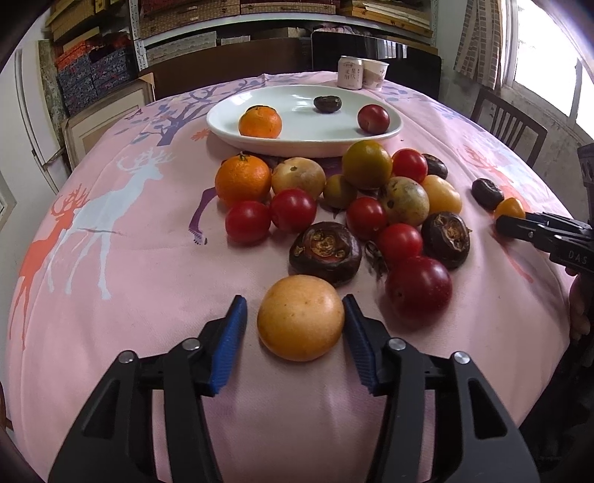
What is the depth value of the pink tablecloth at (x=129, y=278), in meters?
about 0.133 meters
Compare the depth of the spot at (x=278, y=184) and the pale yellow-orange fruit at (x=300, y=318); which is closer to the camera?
the pale yellow-orange fruit at (x=300, y=318)
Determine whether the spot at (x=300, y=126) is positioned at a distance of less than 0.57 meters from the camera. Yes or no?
yes
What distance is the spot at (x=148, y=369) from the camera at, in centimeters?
about 6.3 centimeters
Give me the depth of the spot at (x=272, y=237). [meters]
about 0.160 meters
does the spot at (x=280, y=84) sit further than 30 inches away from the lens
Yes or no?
no
